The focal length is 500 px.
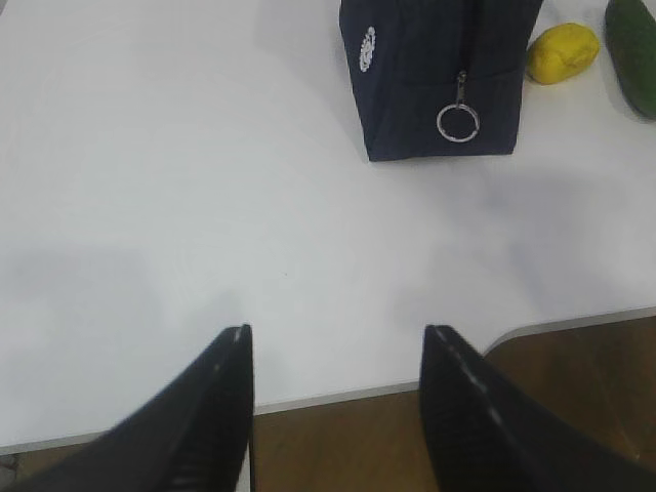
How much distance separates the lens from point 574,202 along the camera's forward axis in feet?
1.260

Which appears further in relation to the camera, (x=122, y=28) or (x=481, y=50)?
(x=122, y=28)

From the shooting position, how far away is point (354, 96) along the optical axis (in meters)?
0.414

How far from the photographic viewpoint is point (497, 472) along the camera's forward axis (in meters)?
0.073

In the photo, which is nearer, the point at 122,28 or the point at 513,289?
the point at 513,289

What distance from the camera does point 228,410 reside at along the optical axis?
9.3cm

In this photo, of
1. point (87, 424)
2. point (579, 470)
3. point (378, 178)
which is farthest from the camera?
point (378, 178)

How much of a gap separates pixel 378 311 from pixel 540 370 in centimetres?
10.8

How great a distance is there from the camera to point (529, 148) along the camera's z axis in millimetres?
419

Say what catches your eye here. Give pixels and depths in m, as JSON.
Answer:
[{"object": "lunch bag", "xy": [436, 73], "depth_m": 0.314}]

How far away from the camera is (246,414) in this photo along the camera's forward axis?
0.110 meters

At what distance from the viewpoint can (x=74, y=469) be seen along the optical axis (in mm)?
64

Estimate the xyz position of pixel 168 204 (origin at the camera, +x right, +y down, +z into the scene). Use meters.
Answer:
(-0.124, -0.020, 0.384)

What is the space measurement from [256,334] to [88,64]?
1.060 ft

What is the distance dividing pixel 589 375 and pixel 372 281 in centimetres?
14.8

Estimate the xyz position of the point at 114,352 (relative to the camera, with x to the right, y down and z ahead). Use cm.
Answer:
(-13.7, 7.6, 31.8)

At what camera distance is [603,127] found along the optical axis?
432mm

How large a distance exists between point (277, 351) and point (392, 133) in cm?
16.8
